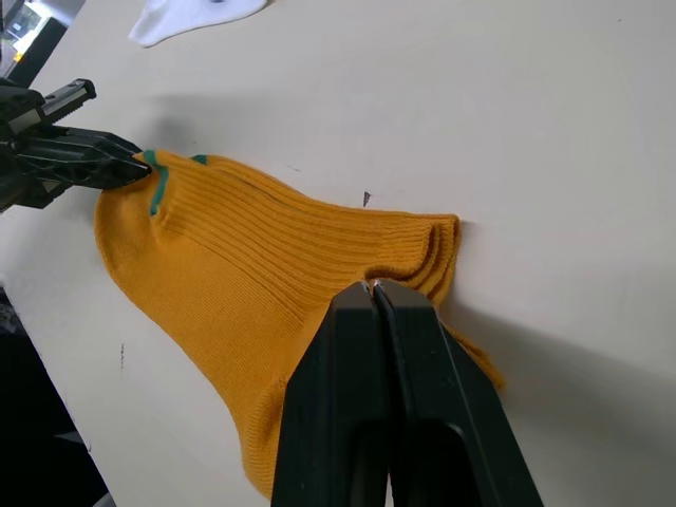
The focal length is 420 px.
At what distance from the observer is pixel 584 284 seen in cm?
11.3

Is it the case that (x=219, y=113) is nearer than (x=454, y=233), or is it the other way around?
(x=454, y=233)

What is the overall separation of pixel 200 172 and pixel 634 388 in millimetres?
188

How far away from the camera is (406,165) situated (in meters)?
0.163

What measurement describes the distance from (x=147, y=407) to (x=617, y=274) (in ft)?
0.648

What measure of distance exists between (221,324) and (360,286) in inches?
3.78

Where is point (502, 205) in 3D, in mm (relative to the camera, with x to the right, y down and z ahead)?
(54, -15, 134)

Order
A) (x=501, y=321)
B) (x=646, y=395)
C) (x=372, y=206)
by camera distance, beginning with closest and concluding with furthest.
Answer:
1. (x=646, y=395)
2. (x=501, y=321)
3. (x=372, y=206)

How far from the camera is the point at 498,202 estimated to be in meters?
0.135

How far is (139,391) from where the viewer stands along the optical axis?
0.667 feet

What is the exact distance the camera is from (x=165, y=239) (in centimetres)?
21.4

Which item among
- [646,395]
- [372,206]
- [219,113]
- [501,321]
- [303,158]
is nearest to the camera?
[646,395]

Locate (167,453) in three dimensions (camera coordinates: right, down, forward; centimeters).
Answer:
(-7.3, 8.6, 17.6)

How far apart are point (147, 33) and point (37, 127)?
20.0 centimetres

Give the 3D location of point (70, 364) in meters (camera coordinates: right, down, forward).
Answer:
(-0.163, 0.069, 0.251)

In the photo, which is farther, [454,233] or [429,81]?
[429,81]

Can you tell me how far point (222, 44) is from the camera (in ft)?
0.997

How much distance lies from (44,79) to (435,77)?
62.7 centimetres

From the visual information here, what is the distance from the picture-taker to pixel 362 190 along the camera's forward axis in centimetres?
17.0

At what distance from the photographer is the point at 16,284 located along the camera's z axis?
1.153 ft

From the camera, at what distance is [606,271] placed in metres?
0.112

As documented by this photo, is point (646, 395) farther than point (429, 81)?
No

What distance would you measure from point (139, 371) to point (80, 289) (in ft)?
0.359
